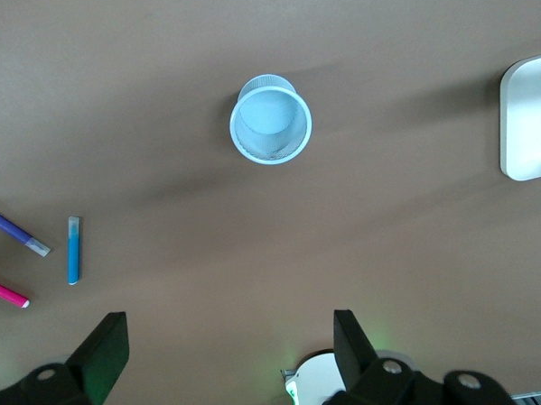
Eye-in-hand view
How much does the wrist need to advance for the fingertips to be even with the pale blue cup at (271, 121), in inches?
13 inches.
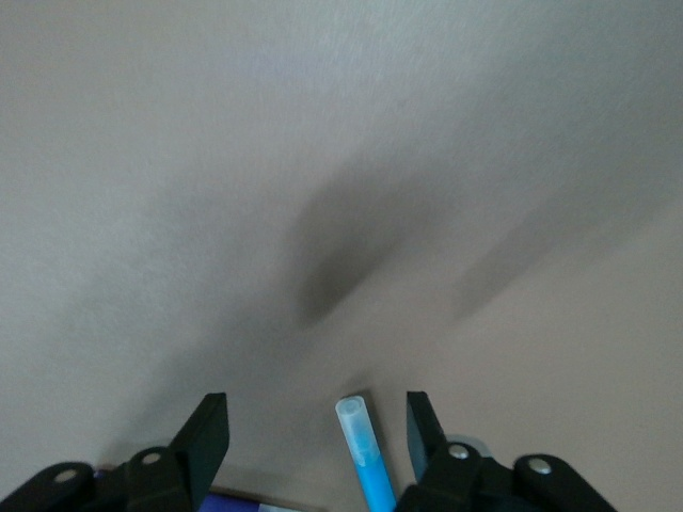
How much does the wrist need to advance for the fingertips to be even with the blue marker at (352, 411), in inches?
2 inches.
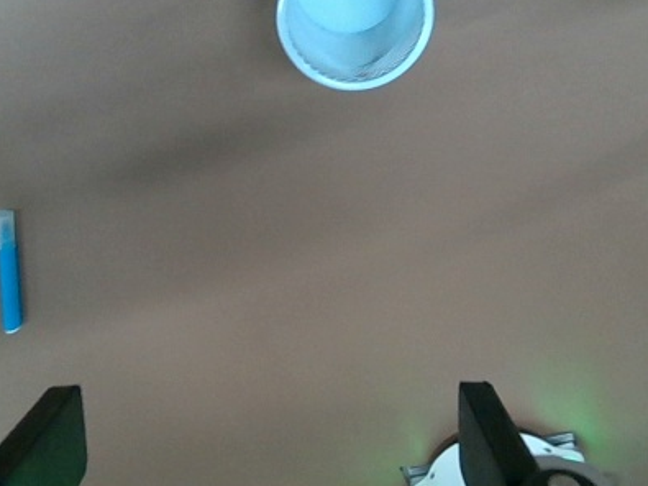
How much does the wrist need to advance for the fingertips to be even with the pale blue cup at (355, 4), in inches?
12 inches.
